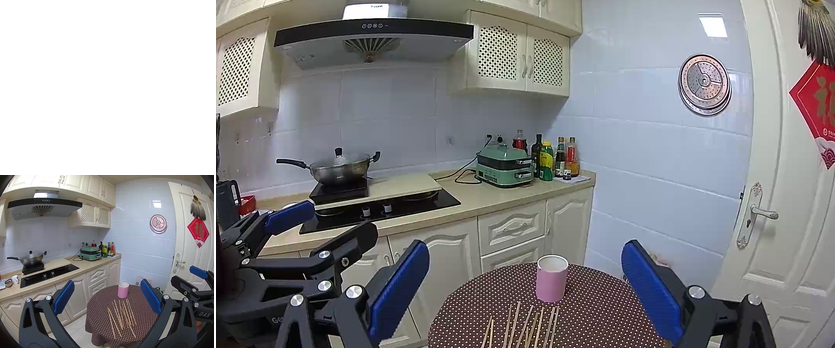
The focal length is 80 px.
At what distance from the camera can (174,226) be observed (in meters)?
0.861

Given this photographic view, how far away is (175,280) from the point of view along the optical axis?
0.094 m

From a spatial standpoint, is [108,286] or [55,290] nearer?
[55,290]

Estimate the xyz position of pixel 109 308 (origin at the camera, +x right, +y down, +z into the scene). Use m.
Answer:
(0.015, 0.351, 0.487)

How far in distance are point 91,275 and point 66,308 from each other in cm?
56.5

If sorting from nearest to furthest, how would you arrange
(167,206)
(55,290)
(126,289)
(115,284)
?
(126,289), (55,290), (167,206), (115,284)

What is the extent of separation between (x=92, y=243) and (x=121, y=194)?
1156 millimetres

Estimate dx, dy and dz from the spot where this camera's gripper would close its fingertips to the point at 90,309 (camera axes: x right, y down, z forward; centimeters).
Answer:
(-11.6, 31.9, 34.6)

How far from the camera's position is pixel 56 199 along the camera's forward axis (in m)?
0.545

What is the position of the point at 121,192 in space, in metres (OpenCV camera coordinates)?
(0.271, -1.282, 1.237)

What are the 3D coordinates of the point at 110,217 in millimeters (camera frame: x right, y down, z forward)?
(60, -823, 1524)

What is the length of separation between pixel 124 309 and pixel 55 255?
1208 millimetres

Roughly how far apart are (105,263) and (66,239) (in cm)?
76.5

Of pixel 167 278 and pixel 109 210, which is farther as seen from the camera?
pixel 109 210

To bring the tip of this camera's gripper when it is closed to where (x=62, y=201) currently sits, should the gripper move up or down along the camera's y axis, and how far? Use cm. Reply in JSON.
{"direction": "up", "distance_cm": 61.5}

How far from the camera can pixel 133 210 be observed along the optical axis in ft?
3.982

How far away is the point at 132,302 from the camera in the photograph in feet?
1.750

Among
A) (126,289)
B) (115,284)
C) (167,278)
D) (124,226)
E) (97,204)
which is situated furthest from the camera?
(115,284)

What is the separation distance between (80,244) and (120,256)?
78.4 cm

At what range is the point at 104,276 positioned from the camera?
4.173 feet

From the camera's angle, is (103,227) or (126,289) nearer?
(126,289)

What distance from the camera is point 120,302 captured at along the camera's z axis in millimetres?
552

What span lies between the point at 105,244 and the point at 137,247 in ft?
1.823

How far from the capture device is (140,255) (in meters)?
1.318

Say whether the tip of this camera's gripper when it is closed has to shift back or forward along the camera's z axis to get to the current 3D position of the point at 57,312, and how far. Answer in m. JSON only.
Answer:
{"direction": "back", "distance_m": 0.072}

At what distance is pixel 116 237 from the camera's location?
1.546m

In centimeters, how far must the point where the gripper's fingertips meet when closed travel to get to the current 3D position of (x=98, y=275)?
105.3
